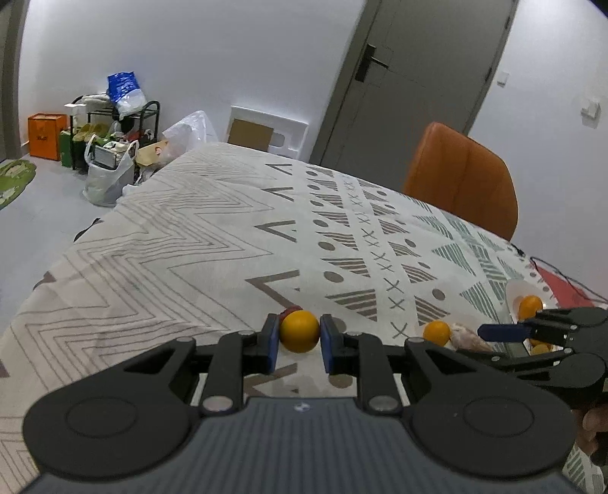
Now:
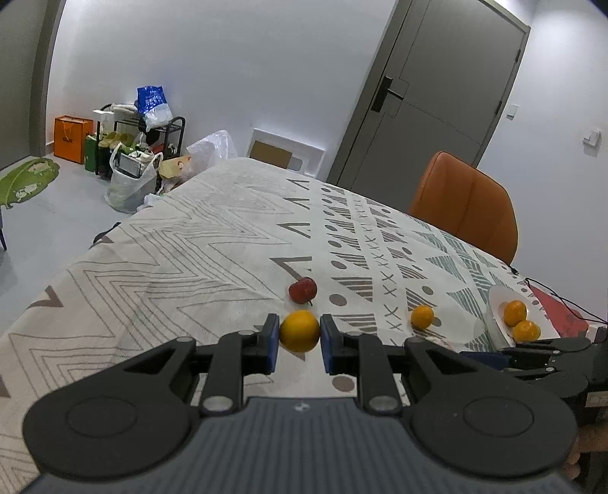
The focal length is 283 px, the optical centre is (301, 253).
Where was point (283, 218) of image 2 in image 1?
[262, 217]
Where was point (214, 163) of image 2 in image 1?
[191, 147]
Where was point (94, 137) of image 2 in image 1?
[68, 132]
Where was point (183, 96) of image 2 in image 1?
[155, 79]
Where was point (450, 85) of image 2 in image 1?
[437, 52]
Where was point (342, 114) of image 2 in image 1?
[324, 86]
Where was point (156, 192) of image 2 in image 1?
[134, 182]
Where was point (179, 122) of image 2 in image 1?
[153, 106]
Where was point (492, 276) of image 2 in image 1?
[500, 262]
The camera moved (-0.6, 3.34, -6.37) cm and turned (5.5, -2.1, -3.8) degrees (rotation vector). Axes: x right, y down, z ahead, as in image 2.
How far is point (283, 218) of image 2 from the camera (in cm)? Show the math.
Match in image 1: (262, 217)
Lens distortion: small
Corrected for the turn = (262, 217) rotated by (-5.5, 2.1, 3.8) degrees = (274, 242)
Shift in y = 242 - 218 = 24 px
Pixels from centre = 242 - 253 = -11 px
Depth = (focal length * move down - pixels from centre * move ahead) / shift = (283 * 3.34 - (-11) * (-6.37)) / 24 = (945.22 - 70.07) / 24 = 875.15 / 24 = 36.5 cm
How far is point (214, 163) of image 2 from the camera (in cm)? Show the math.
Match in image 1: (191, 147)
Lens distortion: too large to triangulate
Estimated depth: about 148.4 cm
